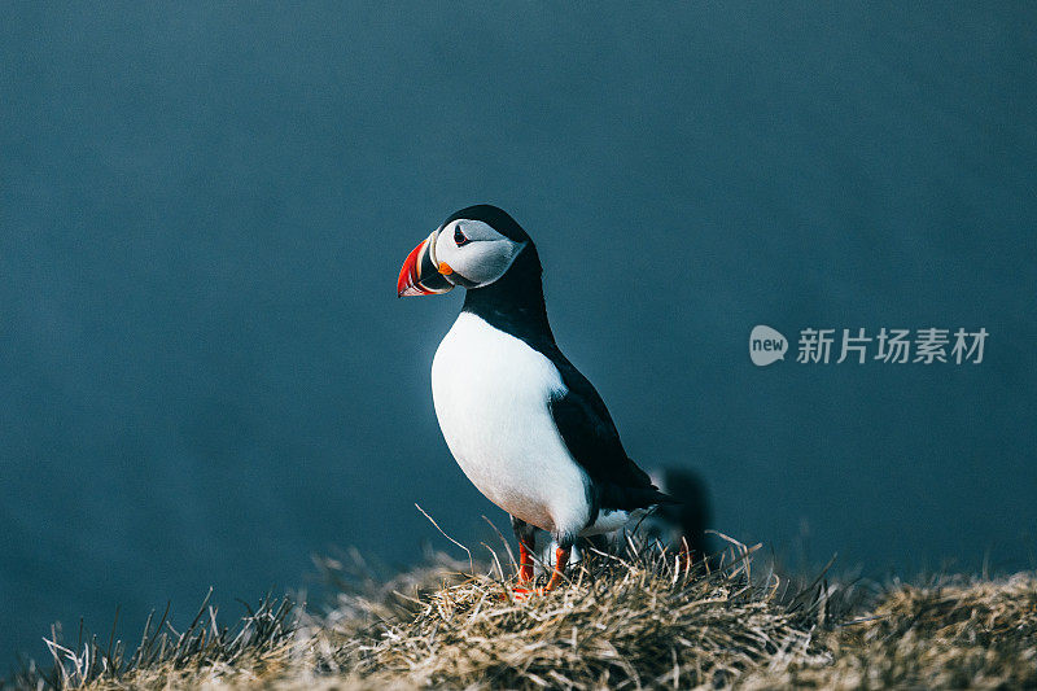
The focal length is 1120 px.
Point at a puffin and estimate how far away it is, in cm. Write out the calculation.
Position in the image: (521, 394)
Endpoints: (447, 219), (580, 534)
Size in pixels = √((580 - 447)² + (534 - 219)²) = 342 px
Real size ≈ 21.0 cm
Depth = focal length · real size / size in pixels = 1120 · 21.0 / 342 = 68.8 cm
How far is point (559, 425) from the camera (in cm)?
68.3
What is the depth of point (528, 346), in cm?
68.7
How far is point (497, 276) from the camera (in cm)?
70.0
